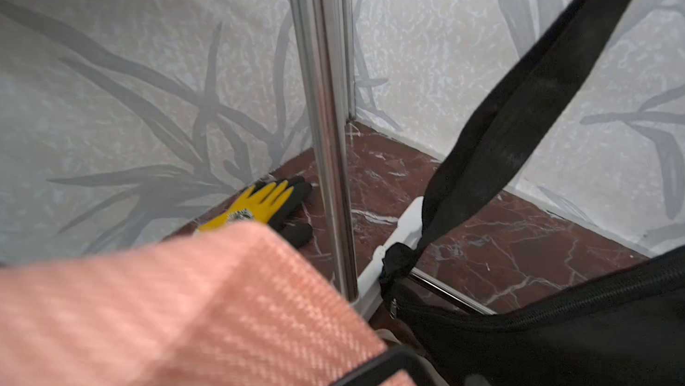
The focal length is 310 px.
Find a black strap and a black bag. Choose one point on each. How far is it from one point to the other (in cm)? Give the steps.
Black strap: at (516, 115), depth: about 14.4 cm
Black bag: at (658, 371), depth: about 15.7 cm
Difference across the image: about 14.0 cm
Depth difference = 15.7 - 14.4 = 1.3 cm
Distance = sqrt(difference across the image^2 + depth difference^2) = sqrt(14.0^2 + 1.3^2) = 14.1 cm
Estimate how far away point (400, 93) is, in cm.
62.7
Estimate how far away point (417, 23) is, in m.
0.530
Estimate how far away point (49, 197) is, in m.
0.404
